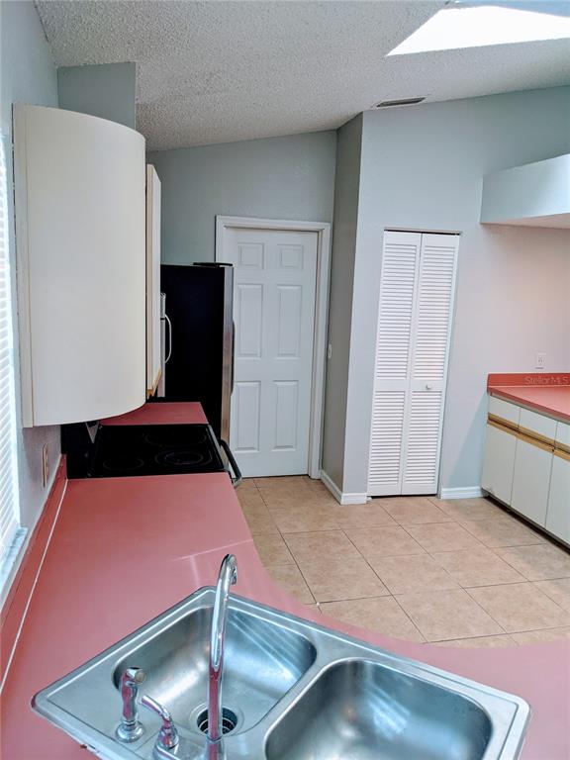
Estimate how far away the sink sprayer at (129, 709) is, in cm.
105.0
